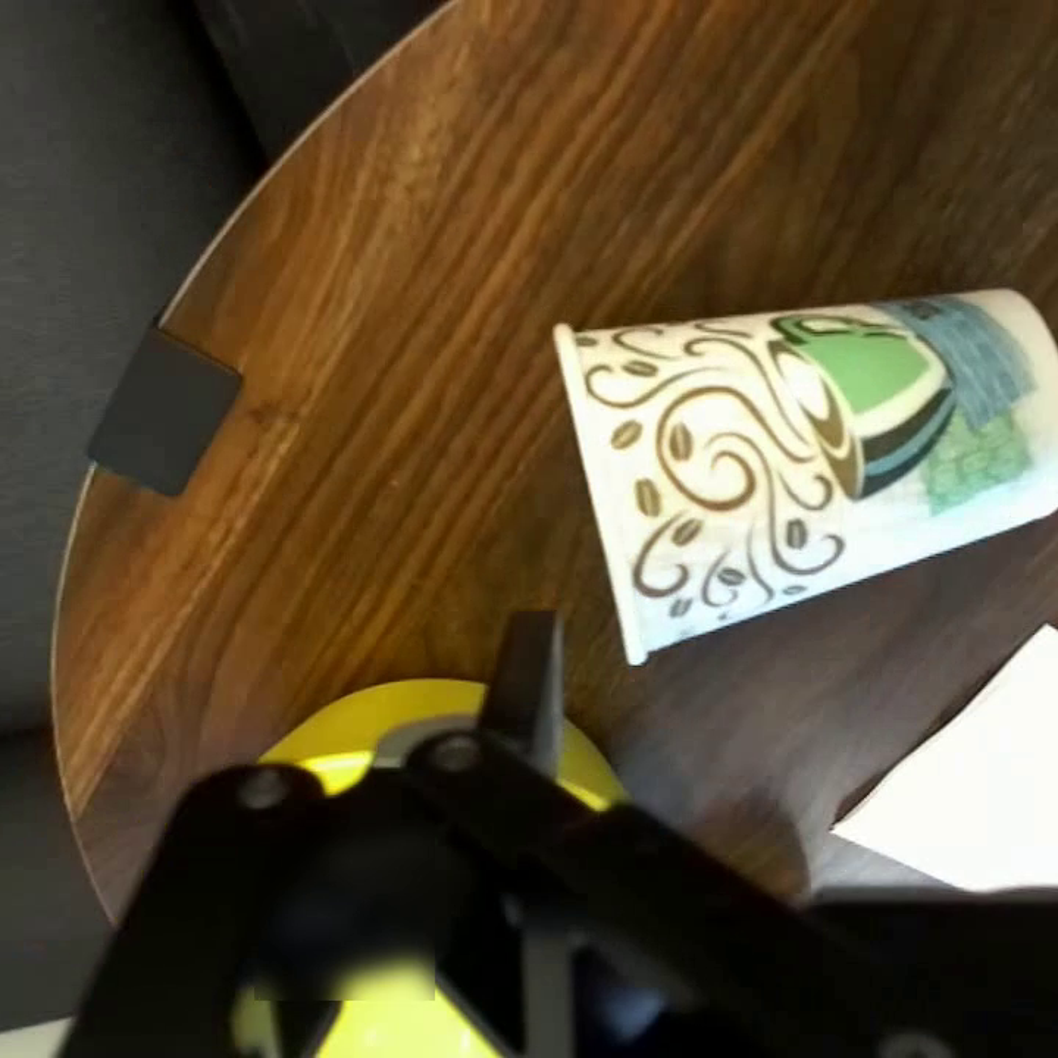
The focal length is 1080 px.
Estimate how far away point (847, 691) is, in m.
0.382
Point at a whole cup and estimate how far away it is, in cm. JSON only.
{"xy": [826, 456], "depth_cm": 21.6}
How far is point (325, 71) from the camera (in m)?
1.206
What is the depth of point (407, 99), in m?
0.263
